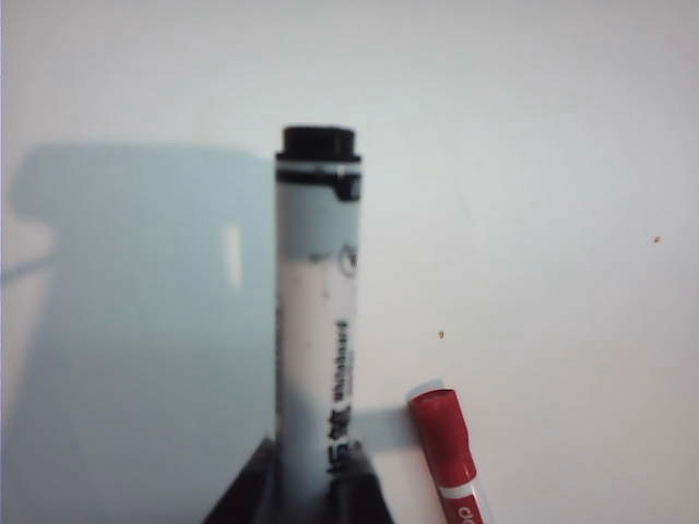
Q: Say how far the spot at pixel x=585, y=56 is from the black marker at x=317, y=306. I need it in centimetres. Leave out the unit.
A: 21.3
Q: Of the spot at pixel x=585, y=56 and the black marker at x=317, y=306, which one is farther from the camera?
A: spot at pixel x=585, y=56
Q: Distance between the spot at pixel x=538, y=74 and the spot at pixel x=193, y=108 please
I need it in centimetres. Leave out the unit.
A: 15.0
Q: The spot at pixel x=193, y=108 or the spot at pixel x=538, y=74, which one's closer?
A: spot at pixel x=193, y=108
